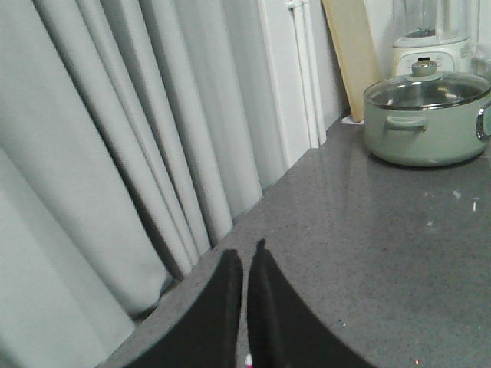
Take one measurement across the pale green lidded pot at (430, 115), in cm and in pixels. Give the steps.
True size ≈ 21.2 cm
Opposite edges: (427, 60), (427, 166)
Size in the image = 166 − 60 = 106 px
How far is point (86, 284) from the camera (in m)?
0.459
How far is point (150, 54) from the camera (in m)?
0.539
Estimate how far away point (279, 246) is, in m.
0.625
